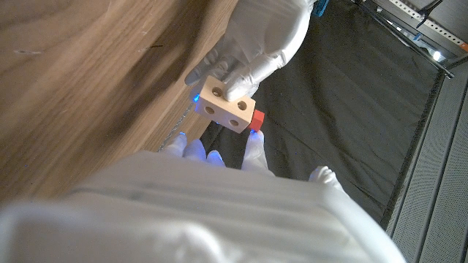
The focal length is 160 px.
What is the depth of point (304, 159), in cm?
69.5
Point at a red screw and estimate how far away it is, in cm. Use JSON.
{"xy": [257, 119], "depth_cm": 18.6}
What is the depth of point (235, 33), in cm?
20.8
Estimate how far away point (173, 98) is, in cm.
30.4
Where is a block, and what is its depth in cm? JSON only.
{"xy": [225, 107], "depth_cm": 18.0}
